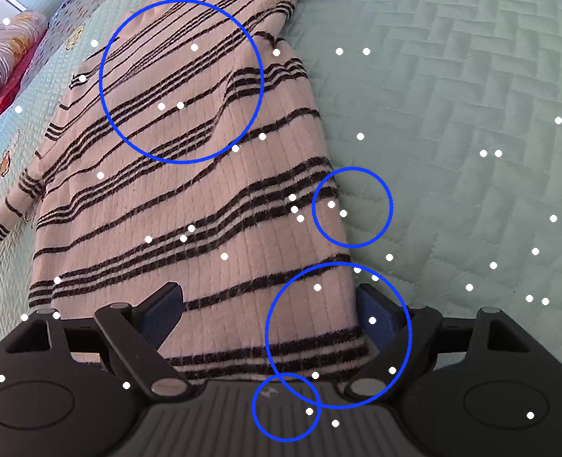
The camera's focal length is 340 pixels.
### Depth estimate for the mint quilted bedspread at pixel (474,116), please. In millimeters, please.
around 152 mm

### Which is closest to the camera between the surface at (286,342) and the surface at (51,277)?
the surface at (286,342)

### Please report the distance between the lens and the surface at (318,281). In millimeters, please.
around 154 mm

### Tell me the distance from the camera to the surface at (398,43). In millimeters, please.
around 189 mm

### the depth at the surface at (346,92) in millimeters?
around 196 mm

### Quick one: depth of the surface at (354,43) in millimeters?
around 205 mm

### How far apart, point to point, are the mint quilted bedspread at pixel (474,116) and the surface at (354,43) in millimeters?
around 101 mm

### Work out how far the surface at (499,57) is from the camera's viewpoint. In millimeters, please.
around 151 mm

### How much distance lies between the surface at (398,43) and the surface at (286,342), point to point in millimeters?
around 192 mm

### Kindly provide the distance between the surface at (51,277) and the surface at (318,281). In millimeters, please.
around 281 mm

